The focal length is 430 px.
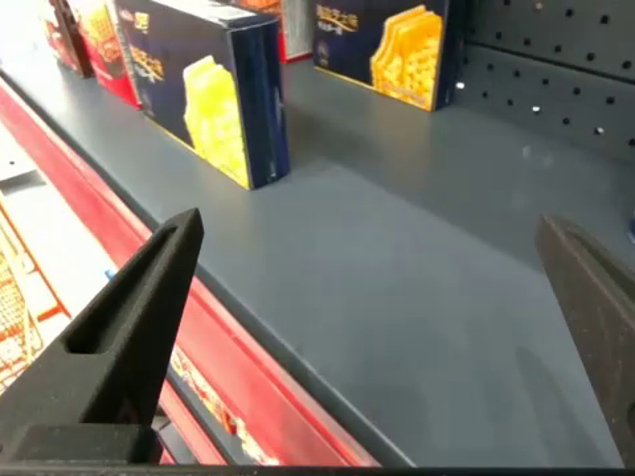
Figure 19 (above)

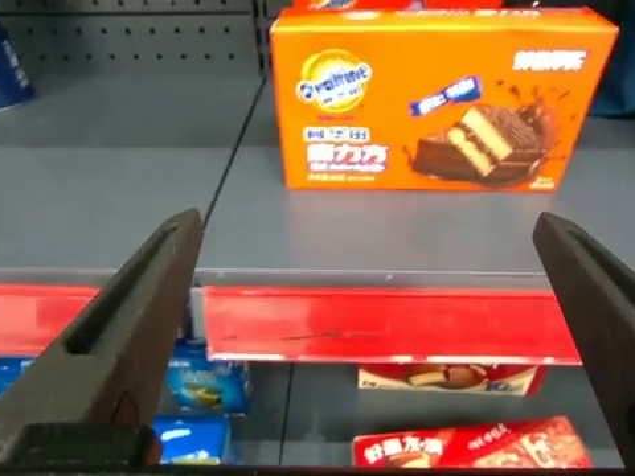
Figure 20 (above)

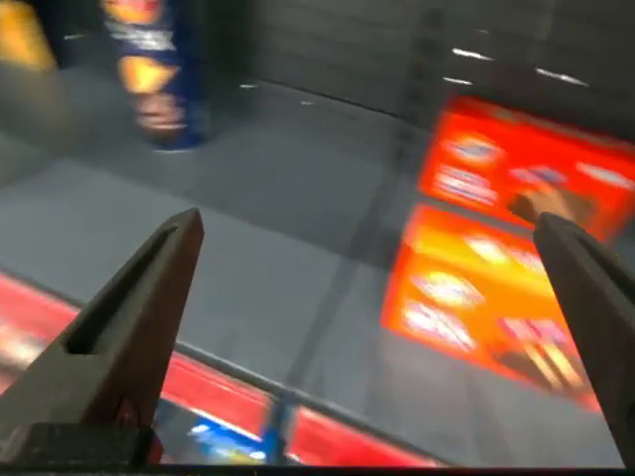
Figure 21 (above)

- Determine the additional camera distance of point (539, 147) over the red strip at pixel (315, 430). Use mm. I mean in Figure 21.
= 59
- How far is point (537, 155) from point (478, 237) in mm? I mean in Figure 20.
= 70
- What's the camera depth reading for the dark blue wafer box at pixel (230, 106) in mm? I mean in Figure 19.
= 251
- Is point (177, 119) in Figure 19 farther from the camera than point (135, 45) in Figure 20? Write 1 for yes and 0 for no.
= 0
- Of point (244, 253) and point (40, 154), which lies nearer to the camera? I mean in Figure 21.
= point (244, 253)
